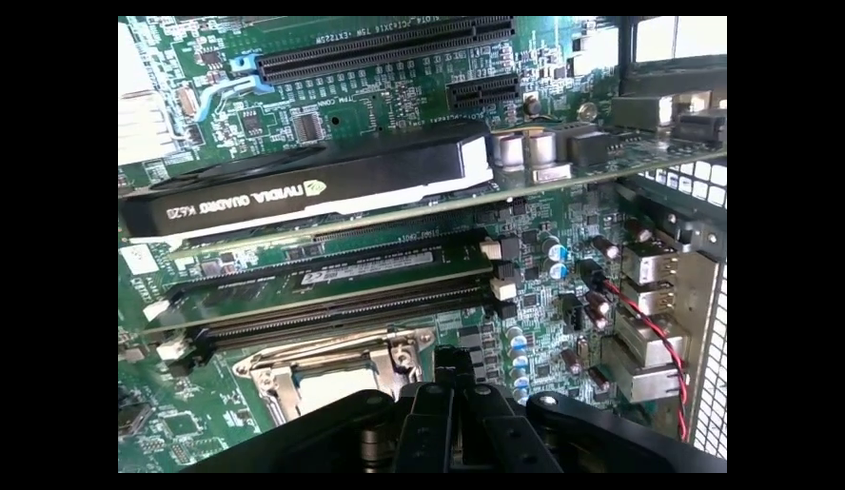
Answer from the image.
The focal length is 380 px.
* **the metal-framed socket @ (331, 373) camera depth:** 18.4 cm
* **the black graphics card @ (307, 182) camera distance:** 8.3 cm
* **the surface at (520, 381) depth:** 19.1 cm
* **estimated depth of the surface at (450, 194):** 8.8 cm
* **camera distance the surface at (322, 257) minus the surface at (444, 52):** 3.0 cm
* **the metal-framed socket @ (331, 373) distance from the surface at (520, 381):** 9.6 cm
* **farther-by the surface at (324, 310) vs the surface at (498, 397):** 6.7 cm
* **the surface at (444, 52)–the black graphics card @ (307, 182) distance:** 8.5 cm
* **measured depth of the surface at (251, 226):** 8.8 cm
